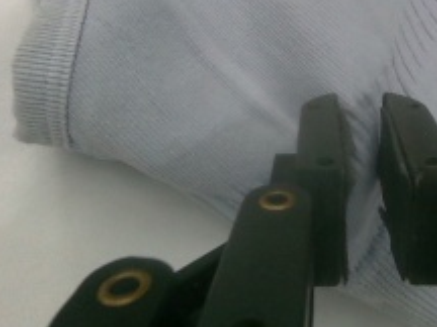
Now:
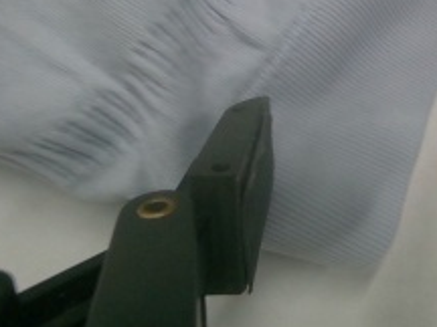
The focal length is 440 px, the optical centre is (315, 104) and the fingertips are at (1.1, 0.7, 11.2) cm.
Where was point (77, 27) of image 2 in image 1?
[276, 76]
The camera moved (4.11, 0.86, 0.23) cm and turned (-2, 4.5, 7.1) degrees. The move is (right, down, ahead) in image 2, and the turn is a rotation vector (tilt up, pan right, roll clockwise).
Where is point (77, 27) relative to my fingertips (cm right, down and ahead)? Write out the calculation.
Match in image 1: (276, 76)
Lens distortion: small
With the camera's turn undone = (276, 76) rotated by (2, -4.5, -7.1) degrees = (237, 67)
Parallax in x = 237 − 77 = 160 px
Pixels from centre = 237 − 315 = -78 px
Depth = (focal length × move right − pixels from centre × move ahead) ÷ parallax = (440 × 4.11 − (-78) × 0.23) ÷ 160 = (1808.4 − (-17.94)) ÷ 160 = 1826.34 ÷ 160 = 11.4 cm
Right of the camera = (x − centre x) × depth ÷ focal length = (77 − 315) × 11.4 ÷ 440 = -6.2 cm
Down from the camera = (y − centre y) × depth ÷ focal length = (27 − 104) × 11.4 ÷ 440 = -2.0 cm
From the fingertips = (right, down, depth) − fingertips = (-6.2, -2.0, 11.4) − (1.1, 0.7, 11.2) = (-7.3, -2.7, 0.2) cm
Between the fingers? no
